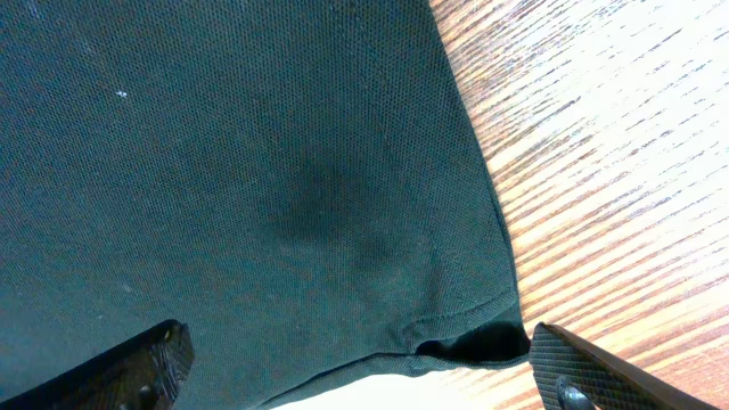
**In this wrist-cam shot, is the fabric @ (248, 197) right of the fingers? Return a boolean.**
false

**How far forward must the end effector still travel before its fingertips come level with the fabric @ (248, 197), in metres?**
approx. 0.030 metres

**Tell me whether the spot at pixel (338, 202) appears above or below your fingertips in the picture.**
above

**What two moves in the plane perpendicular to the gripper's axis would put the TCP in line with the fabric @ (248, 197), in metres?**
0.034 metres left; 0.026 metres up

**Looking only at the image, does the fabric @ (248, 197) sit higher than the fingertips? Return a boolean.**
true

